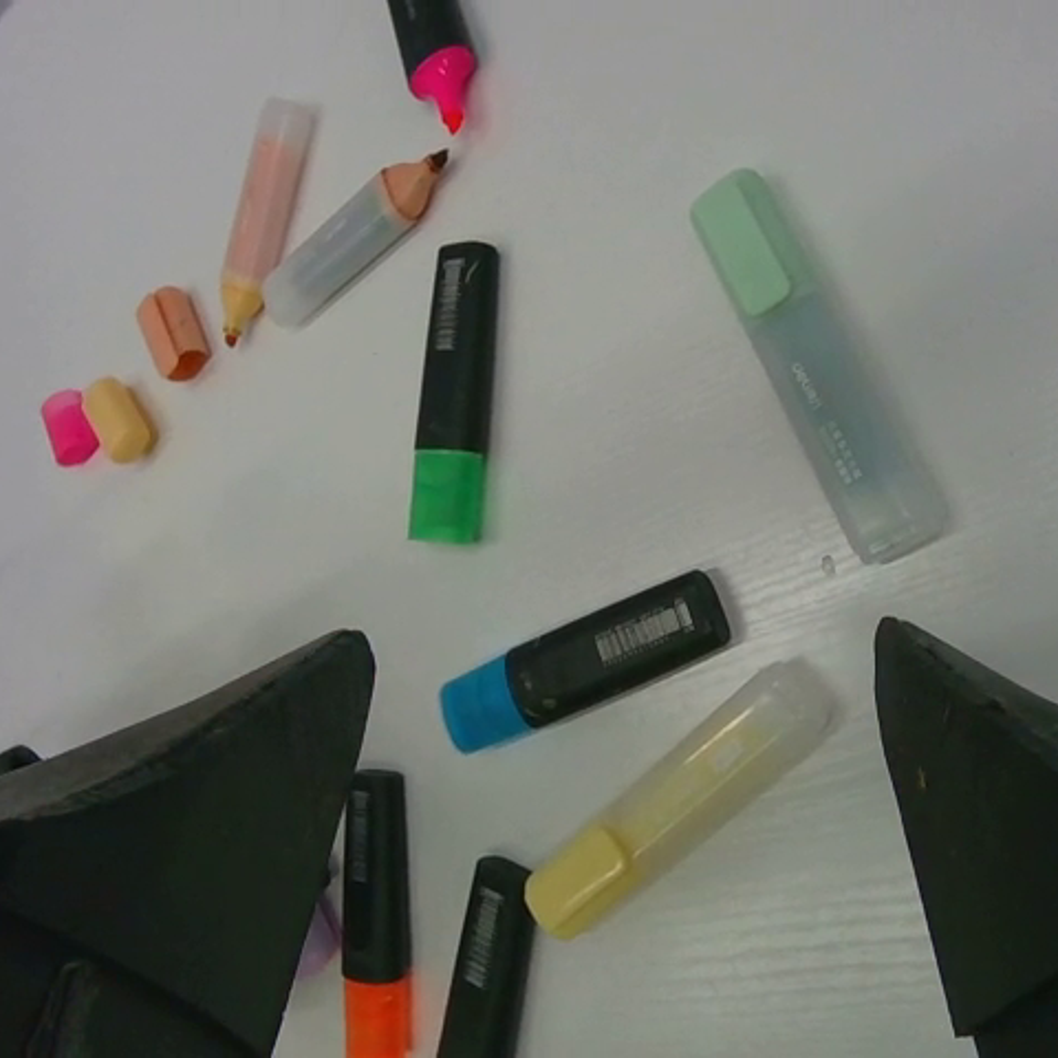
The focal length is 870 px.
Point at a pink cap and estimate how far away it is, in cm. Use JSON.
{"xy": [69, 430], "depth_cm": 43.0}
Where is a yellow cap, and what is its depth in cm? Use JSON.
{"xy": [589, 876], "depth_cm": 26.1}
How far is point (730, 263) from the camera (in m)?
0.242
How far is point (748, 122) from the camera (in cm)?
26.0
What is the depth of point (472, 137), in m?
0.314
